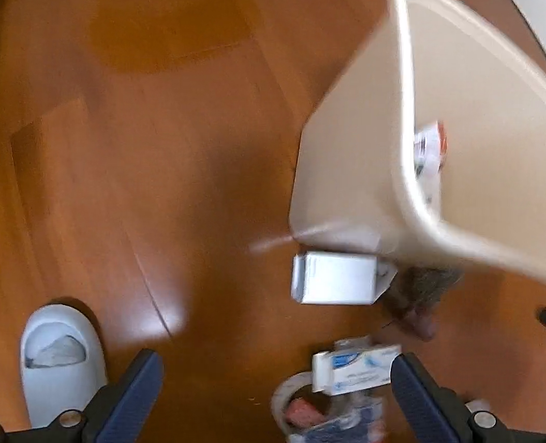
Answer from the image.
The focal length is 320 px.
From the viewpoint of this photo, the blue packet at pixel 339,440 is 30.2 cm away.
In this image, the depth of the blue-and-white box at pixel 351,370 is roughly 33.2 cm.
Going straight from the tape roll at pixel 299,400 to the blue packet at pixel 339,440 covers 7.1 cm.
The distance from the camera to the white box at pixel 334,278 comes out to 33.2 cm.
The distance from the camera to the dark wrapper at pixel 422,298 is 39.7 cm.
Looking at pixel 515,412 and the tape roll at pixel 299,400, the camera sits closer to the tape roll at pixel 299,400.
